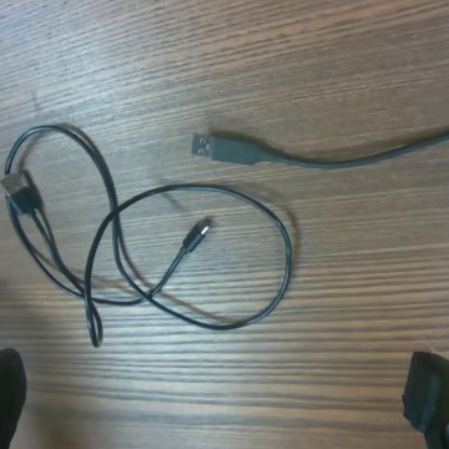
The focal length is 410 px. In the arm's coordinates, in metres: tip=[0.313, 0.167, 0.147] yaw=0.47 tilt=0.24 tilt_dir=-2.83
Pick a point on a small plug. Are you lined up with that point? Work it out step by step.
Small plug: pixel (21, 198)
Going straight down, the gripper lands at: (286, 183)
Error right in the image ≈ -0.182 m
Error up in the image ≈ -0.024 m
Image right, in the arm's axes = (cos(yaw), sin(yaw)) = (cos(0.47), sin(0.47)) = (0.892, 0.453)
Image up, in the arm's axes = (-sin(yaw), cos(yaw)) = (-0.453, 0.892)
Move = error right × image right + error up × image up = -0.182 × (0.892, 0.453) + (-0.024) × (-0.453, 0.892) = (-0.151, -0.104) m
New position = tip + move = (0.313, 0.167) + (-0.151, -0.104) = (0.162, 0.063) m
Length of the move = √((-0.151)² + (-0.104)²) = 0.183 m
Lined up (within 0.02 m)? 0.183 ≥ 0.02, so no
